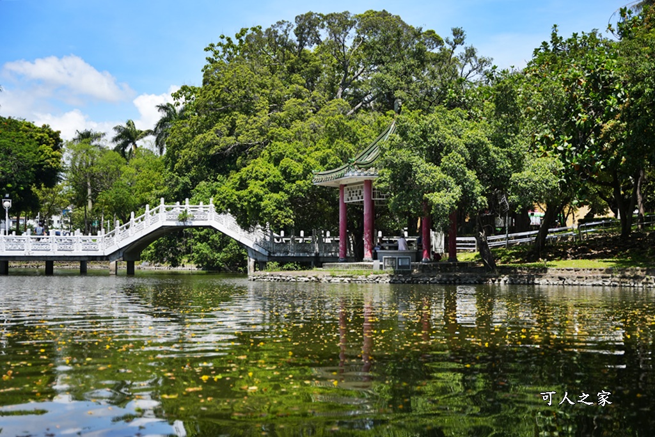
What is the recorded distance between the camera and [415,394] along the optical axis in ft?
23.5

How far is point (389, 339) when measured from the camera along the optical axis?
1120 cm

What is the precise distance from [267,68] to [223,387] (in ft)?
161

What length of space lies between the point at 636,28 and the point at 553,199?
8.36m

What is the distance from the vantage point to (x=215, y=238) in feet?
161

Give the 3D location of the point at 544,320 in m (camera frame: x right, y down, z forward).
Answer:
(4.19, 1.97, 13.95)

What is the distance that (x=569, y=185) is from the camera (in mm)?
29547

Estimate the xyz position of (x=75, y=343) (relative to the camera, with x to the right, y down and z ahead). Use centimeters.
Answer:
(-375, 185, 1071)

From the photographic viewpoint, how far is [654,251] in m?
31.3

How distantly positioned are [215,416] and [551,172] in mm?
24553

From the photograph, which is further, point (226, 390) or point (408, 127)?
point (408, 127)

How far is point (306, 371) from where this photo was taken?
8391 mm

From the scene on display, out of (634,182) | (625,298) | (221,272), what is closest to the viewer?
(625,298)

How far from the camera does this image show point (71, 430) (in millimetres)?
5863

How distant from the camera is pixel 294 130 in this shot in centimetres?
4453

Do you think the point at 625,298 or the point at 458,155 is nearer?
the point at 625,298

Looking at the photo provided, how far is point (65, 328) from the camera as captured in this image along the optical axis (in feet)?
41.5

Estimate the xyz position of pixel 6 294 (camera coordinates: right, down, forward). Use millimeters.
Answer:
(-9904, 2345, 22203)

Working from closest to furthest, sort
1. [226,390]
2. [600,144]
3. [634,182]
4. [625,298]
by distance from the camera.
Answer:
1. [226,390]
2. [625,298]
3. [600,144]
4. [634,182]

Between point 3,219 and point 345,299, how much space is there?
5643 cm

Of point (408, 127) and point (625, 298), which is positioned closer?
point (625, 298)

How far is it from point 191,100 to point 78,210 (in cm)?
2409

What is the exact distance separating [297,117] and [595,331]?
37.5 m
